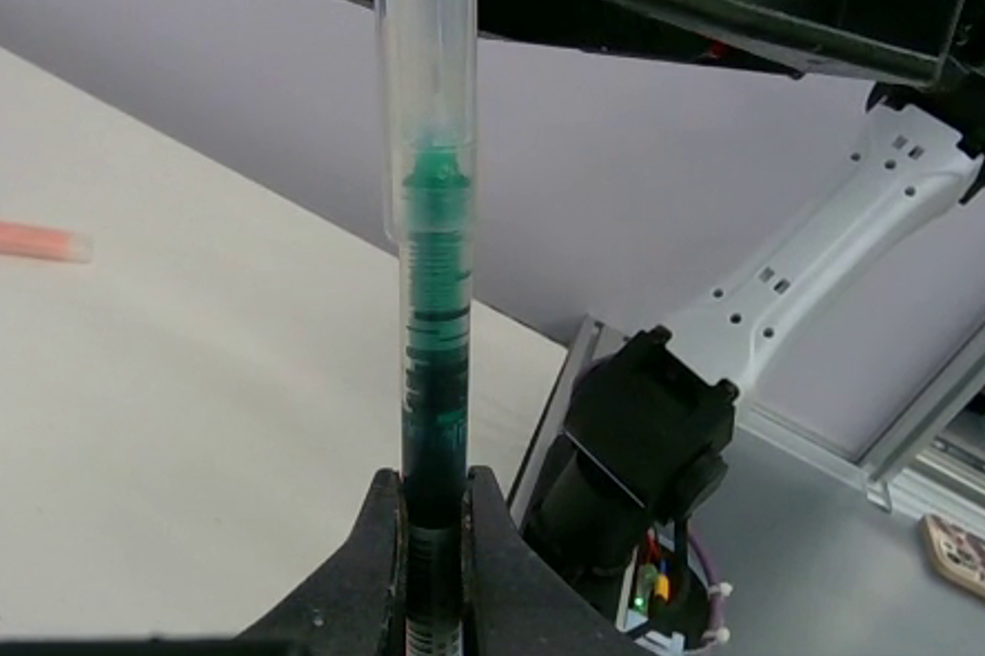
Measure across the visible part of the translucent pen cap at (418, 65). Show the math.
Actual size: about 1.1 cm
Endpoints: (382, 65), (475, 65)
Size in pixels = 475 - 382 = 93 px
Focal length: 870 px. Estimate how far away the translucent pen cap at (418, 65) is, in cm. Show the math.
Distance = focal length * actual size / size in pixels = 870 * 1.1 / 93 = 10.3 cm
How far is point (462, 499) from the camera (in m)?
0.124
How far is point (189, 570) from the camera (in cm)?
43.1
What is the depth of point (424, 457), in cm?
11.9
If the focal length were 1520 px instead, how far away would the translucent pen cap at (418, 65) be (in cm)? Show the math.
Distance = focal length * actual size / size in pixels = 1520 * 1.1 / 93 = 18.0 cm
